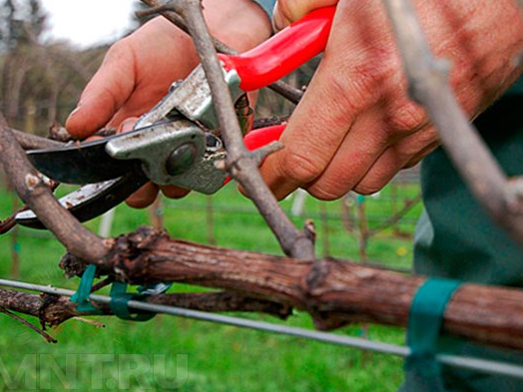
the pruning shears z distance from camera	42.6 cm
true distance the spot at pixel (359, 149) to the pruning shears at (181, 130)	7.0 cm
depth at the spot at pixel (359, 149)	42.9 cm
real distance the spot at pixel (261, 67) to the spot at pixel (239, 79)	1.1 cm
